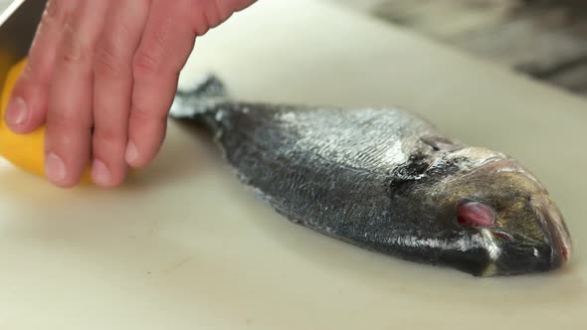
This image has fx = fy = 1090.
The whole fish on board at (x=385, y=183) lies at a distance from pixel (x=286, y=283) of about 7 cm.
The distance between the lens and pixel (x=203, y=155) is 64 cm.
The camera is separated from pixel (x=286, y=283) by 54 cm.
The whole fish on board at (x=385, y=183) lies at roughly 54 cm from the camera.
